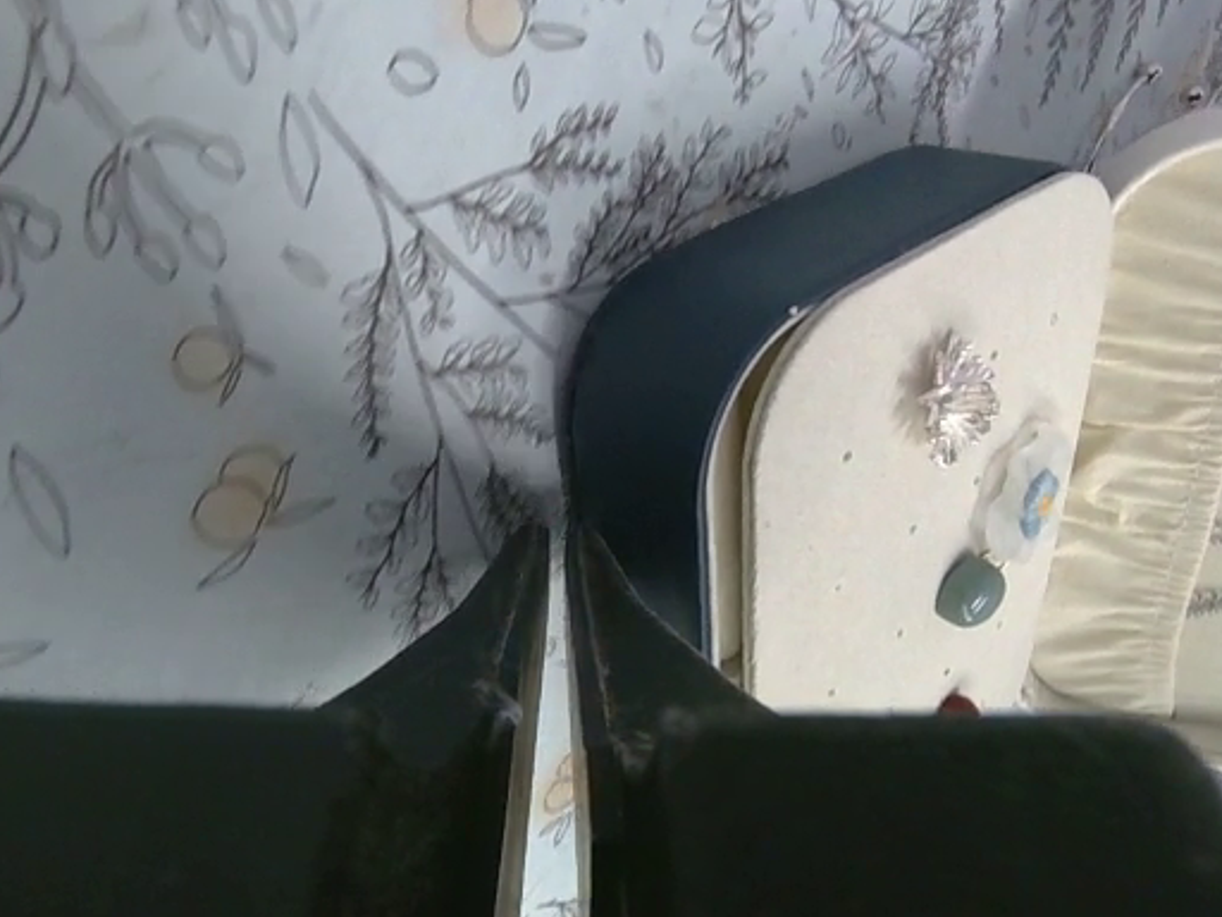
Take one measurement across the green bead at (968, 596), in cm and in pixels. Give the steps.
Real span ≈ 1.5 cm
Endpoints: (951, 623), (991, 563)
Span in the image = sqrt((991 - 951)^2 + (623 - 563)^2) = 72 px
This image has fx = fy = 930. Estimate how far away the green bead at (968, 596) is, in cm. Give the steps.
Depth = focal length * real span / span in the image = 930 * 1.5 / 72 = 19.4 cm
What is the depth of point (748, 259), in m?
0.138
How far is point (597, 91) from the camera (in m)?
0.128
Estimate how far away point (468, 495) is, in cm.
13.9
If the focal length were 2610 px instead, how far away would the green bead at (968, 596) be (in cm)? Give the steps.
Depth = focal length * real span / span in the image = 2610 * 1.5 / 72 = 54.4 cm
